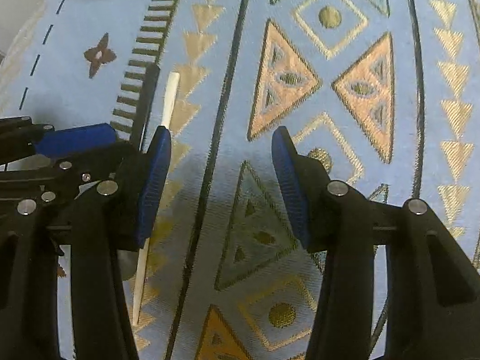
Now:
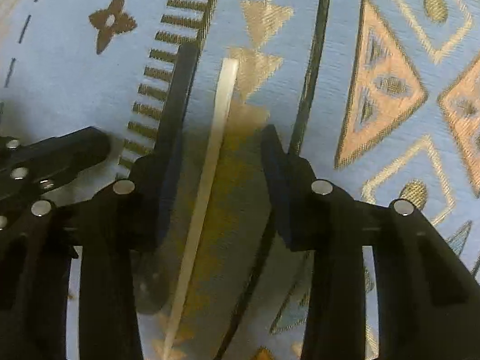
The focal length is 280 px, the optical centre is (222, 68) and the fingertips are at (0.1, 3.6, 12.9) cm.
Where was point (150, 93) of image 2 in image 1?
[125, 101]
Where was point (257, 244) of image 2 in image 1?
[196, 206]
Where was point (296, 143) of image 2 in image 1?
[219, 124]
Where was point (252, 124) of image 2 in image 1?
[189, 115]
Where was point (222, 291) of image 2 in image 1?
[173, 250]
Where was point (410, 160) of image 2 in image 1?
[310, 133]
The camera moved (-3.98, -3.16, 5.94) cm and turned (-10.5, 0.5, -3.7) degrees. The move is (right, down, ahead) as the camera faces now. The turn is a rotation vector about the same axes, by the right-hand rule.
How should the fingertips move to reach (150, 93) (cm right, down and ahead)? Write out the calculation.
Match in image 1: (125, 101)
Lens distortion: small
Without the rotation = (125, 101) rotated by (10.5, -0.5, 3.7) degrees = (122, 43)
Shift in y = 43 − 93 = -50 px
Pixels from centre = 43 − 68 = -25 px
Depth = (focal length × move down − pixels from centre × move ahead) ÷ shift = (280 × (-3.16) − (-25) × 5.94) ÷ (-50) = (-884.8 − (-148.5)) ÷ (-50) = -736.3 ÷ (-50) = 14.7 cm
Right of the camera = (x − centre x) × depth ÷ focal length = (150 − 222) × 14.7 ÷ 280 = -3.8 cm
Down from the camera = (y − centre y) × depth ÷ focal length = (93 − 68) × 14.7 ÷ 280 = 1.3 cm
From the fingertips = (right, down, depth) − fingertips = (-3.8, 1.3, 14.7) − (0.1, 3.6, 12.9) = (-3.9, -2.3, 1.8) cm
Would the fingertips close on that exact spot? no
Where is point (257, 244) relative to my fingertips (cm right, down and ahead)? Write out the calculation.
Match in image 1: (196, 206)
Lens distortion: too large to triangulate
Estimated depth ≈ 11.5 cm
Right of the camera ≈ 1.7 cm
Down from the camera ≈ 8.5 cm
From the fingertips = (right, down, depth) − fingertips = (1.7, 8.5, 11.5) − (0.1, 3.6, 12.9) = (1.6, 4.9, -1.4) cm
Would the fingertips close on that exact spot? no
